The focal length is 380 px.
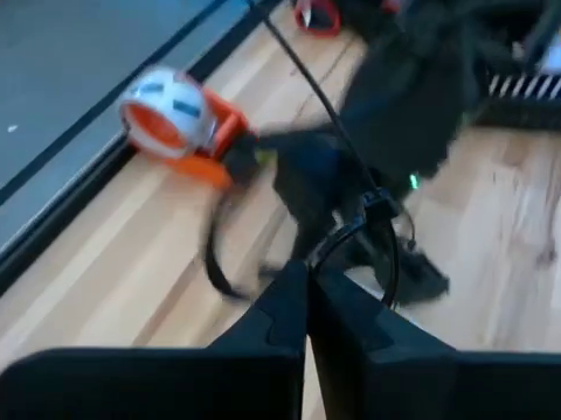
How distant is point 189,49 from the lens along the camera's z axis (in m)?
2.169

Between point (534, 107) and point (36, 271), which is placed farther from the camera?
point (534, 107)

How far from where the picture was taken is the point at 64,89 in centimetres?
198.4

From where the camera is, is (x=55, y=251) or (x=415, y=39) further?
(x=55, y=251)

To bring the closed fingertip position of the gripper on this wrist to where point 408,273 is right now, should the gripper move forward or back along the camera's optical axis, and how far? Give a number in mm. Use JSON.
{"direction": "forward", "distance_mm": 141}

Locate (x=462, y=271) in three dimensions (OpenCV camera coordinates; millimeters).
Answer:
(167, 57, 351)

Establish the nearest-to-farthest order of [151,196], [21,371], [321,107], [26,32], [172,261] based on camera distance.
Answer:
[21,371], [172,261], [151,196], [321,107], [26,32]

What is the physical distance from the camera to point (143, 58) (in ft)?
6.902

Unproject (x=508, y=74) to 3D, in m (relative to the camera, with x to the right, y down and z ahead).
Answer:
(0.132, -0.079, 0.221)

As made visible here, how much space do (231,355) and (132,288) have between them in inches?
13.66

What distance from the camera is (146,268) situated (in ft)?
1.181

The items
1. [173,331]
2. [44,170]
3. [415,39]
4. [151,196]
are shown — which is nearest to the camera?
[415,39]

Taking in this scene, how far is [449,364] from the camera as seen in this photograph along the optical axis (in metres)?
0.036

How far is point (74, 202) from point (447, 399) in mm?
428

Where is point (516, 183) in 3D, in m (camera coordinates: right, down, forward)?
(0.250, -0.028, 0.405)

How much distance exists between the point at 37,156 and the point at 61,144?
0.116 metres

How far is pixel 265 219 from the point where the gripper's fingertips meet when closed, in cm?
28.1

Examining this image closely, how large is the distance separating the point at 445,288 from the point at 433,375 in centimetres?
25.0

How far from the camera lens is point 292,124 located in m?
0.469

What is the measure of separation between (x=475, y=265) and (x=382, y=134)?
213 millimetres

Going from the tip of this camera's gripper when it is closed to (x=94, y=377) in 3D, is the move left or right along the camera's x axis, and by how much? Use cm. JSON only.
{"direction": "left", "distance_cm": 2.5}

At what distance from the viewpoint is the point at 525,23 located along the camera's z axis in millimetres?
224

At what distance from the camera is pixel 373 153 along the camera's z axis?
216mm

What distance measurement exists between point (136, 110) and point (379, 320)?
0.374 m

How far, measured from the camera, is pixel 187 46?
218.9cm

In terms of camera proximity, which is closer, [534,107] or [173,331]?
[173,331]

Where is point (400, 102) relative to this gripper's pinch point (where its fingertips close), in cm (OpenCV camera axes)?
(5.4, -7.6, 8.8)
